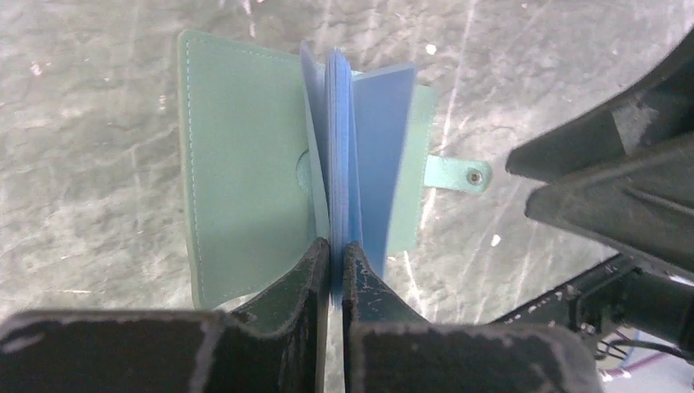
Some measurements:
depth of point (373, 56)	9 inches
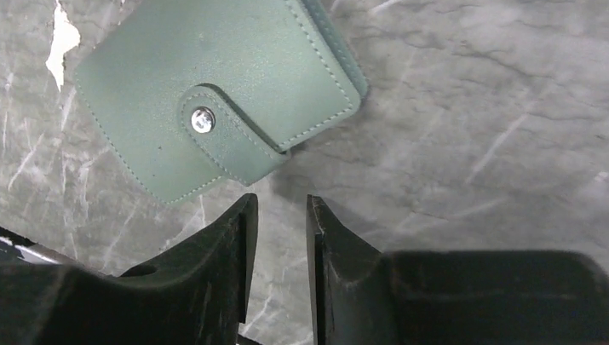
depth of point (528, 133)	5 inches
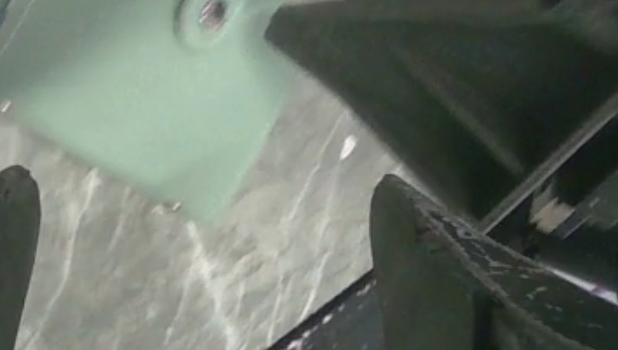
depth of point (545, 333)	3 inches
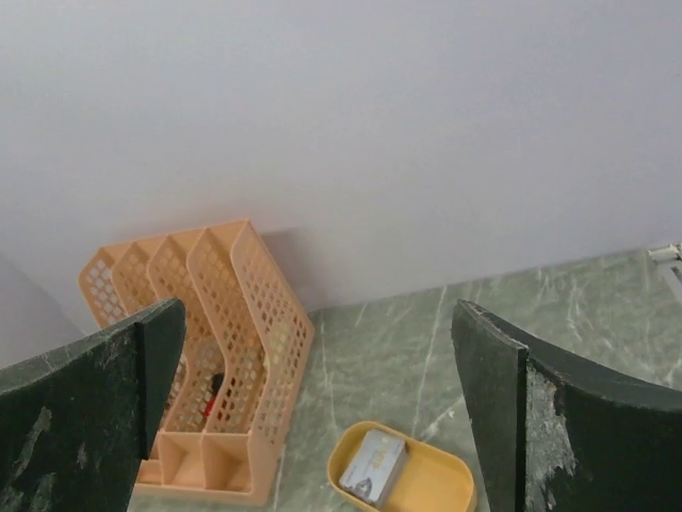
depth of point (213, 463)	27 inches
